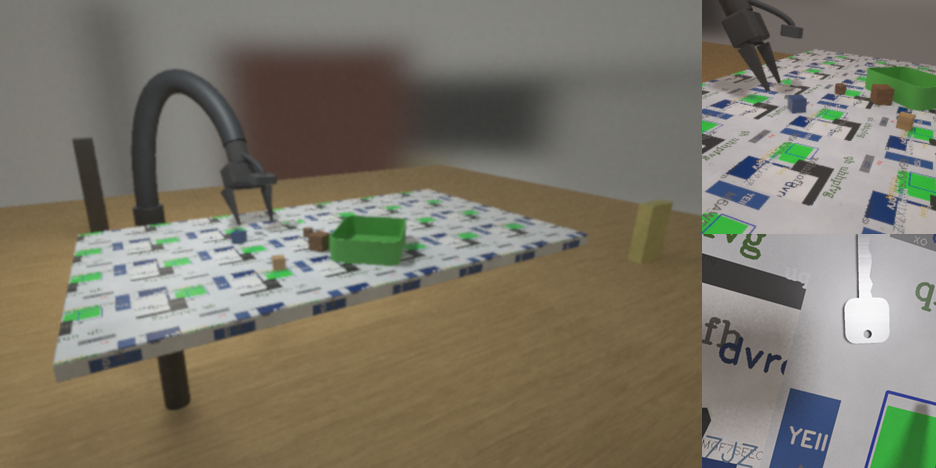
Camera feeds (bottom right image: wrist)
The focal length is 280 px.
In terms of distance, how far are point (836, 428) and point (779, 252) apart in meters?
0.083

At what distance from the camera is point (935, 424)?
131 mm

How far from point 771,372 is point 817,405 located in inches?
1.01

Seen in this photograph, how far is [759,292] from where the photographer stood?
0.124 meters

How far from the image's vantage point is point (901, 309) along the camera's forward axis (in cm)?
12.7

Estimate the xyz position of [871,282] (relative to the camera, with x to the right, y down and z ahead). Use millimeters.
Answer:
(23, -30, 122)

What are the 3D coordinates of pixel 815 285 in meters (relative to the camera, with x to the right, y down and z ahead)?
(-0.001, -0.029, 0.125)

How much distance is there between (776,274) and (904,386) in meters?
0.077

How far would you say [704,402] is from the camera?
4.97 inches

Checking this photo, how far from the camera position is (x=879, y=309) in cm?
12.3

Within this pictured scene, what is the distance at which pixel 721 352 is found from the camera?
0.125 metres

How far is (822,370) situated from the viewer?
127 mm

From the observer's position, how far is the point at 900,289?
0.126 metres

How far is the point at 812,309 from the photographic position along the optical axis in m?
0.125

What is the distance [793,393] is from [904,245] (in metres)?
0.084

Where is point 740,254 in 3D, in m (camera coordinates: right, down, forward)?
(-0.034, -0.041, 0.123)
